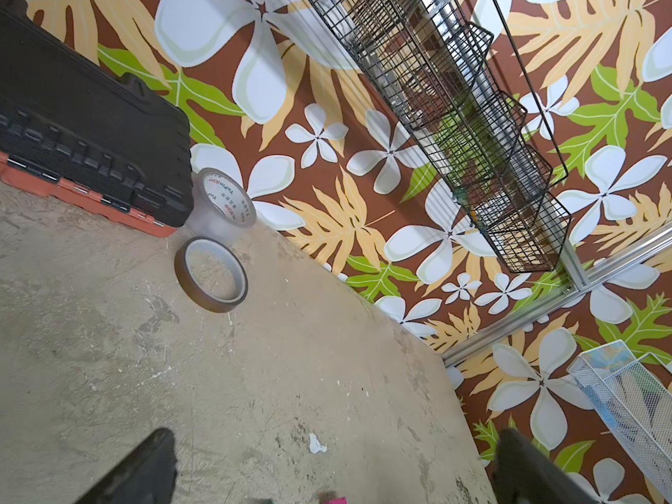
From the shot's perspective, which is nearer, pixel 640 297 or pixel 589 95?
pixel 589 95

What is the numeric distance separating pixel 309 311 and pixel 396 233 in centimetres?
25.7

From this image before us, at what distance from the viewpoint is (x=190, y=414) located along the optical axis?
309 mm

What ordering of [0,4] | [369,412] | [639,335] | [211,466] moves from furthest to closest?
[639,335], [369,412], [0,4], [211,466]

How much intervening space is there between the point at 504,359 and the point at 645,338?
0.968ft

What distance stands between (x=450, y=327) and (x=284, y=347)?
24.20 inches

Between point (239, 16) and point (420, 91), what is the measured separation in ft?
0.888

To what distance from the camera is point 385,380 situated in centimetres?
62.4

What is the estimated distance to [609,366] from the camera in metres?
0.739

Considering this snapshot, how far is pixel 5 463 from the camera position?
203 mm

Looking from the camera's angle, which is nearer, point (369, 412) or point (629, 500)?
point (369, 412)

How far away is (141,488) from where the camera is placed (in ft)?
0.255

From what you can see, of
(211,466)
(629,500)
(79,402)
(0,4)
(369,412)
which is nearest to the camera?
(79,402)

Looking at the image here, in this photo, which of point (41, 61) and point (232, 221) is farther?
point (232, 221)

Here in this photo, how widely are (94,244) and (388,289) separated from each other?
0.606 meters

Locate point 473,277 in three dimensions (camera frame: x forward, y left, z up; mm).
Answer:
(827, -327, -58)

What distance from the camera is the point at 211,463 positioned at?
0.979 ft

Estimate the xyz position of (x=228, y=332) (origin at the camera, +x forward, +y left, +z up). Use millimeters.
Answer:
(395, 123, -86)

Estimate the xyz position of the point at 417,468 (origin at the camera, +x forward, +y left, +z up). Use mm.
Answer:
(546, -128, -320)

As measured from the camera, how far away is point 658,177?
69.7 cm

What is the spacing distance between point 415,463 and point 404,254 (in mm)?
367

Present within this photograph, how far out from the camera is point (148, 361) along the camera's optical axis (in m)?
0.305

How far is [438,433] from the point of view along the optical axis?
2.204 ft
